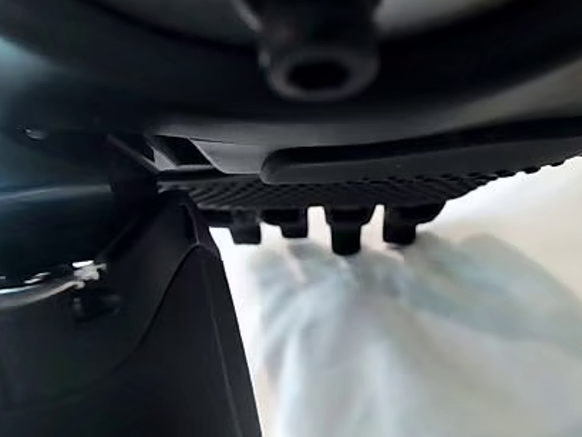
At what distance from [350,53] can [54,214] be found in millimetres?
43

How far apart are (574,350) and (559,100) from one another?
107 millimetres

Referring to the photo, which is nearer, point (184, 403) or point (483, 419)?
point (184, 403)

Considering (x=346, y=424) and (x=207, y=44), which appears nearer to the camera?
(x=207, y=44)

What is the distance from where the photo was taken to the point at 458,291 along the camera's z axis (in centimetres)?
18.7

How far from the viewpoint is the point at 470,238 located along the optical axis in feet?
0.64

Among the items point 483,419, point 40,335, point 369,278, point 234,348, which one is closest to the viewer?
point 40,335

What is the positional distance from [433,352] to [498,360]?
0.084 feet

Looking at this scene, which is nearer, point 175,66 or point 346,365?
point 175,66

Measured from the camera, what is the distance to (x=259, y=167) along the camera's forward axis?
0.252 feet

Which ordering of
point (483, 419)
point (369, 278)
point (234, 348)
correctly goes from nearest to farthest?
point (234, 348)
point (483, 419)
point (369, 278)

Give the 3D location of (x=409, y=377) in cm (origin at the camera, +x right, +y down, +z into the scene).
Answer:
(4.9, 6.5, 17.2)

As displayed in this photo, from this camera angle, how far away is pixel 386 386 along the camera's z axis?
6.86 inches

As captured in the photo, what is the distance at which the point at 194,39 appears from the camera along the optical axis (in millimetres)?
52

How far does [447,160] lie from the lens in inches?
2.92

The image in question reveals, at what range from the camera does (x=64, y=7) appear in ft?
0.16

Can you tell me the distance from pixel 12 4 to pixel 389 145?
52 millimetres

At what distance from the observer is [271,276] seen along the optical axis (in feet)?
0.86

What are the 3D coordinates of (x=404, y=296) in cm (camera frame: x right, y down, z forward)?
(5.4, 3.7, 20.3)

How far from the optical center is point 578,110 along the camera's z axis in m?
0.07

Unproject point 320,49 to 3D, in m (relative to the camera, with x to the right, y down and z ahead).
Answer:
(0.003, -0.017, 0.046)

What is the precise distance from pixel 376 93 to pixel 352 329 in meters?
0.17

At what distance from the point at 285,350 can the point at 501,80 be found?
0.18 meters
